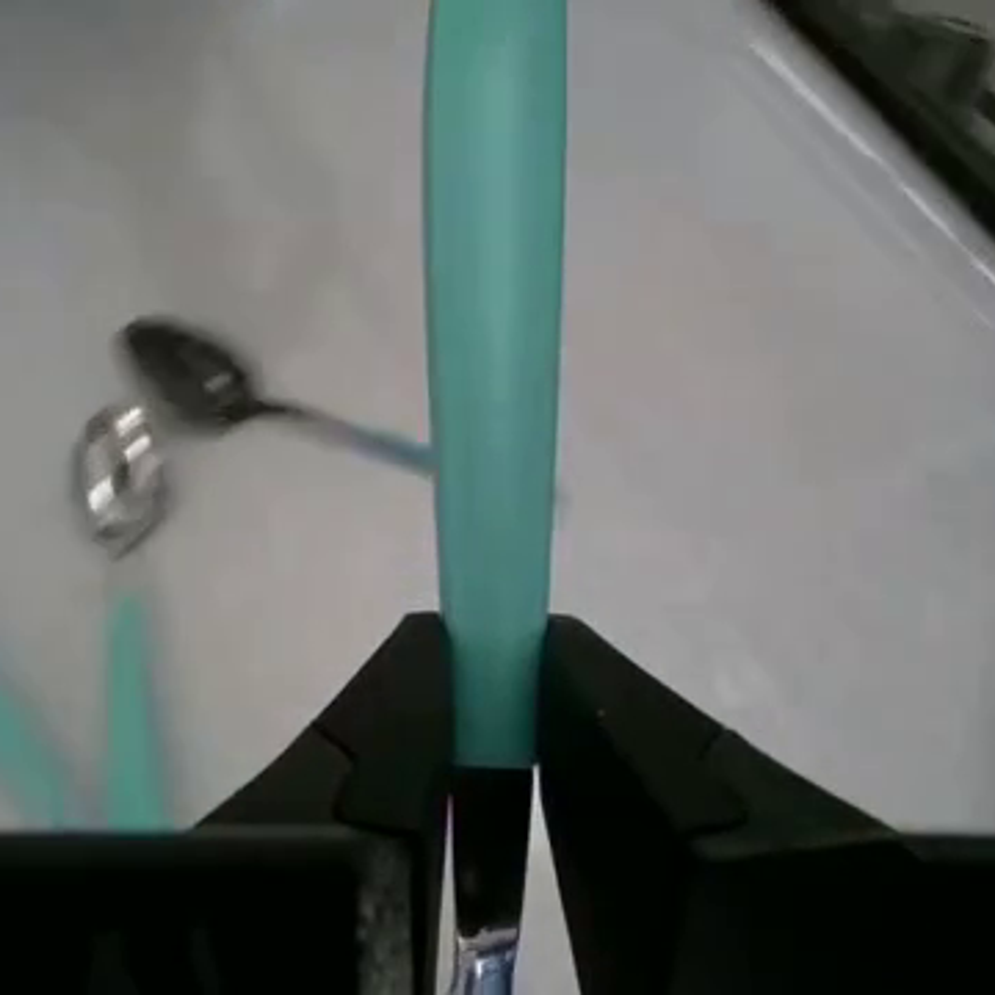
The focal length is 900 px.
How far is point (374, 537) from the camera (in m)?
0.384
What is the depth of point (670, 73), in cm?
53.4
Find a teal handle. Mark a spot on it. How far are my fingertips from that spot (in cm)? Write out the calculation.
Where the fingertips would meet: pixel (489, 658), depth ≈ 10.9 cm
Teal handle: pixel (496, 56), depth ≈ 8.3 cm
Forward = object depth − fingertip depth = 8.3 − 10.9 = -2.6 cm
Right of the fingertips ≈ -0.2 cm
Down from the fingertips ≈ -6.1 cm
Straight-line distance = √(forward² + right² + down²) = √((-2.6)² + (-0.2)² + (-6.1)²) = 6.6 cm
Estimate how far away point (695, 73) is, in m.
0.535
